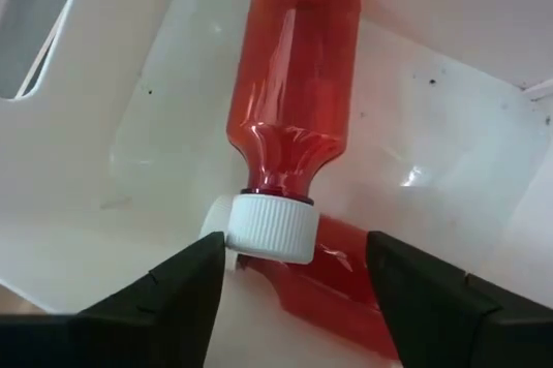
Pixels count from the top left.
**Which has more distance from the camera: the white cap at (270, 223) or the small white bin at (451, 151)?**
The small white bin.

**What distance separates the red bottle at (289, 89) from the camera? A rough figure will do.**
About 4 inches.

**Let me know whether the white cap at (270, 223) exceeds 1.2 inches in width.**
No.

